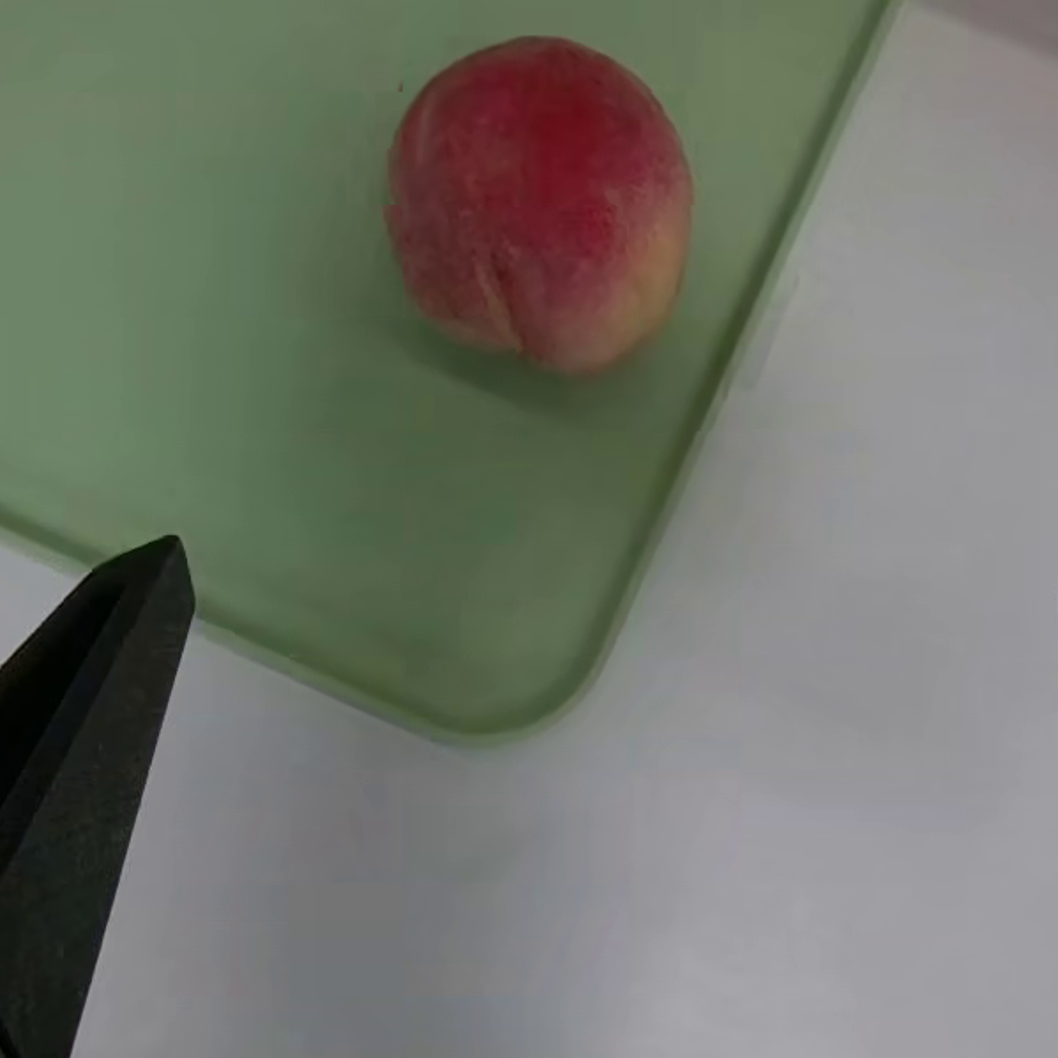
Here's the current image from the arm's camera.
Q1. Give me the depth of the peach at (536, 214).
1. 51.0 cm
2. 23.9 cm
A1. 2

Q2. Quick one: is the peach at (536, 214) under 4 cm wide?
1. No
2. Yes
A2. 1

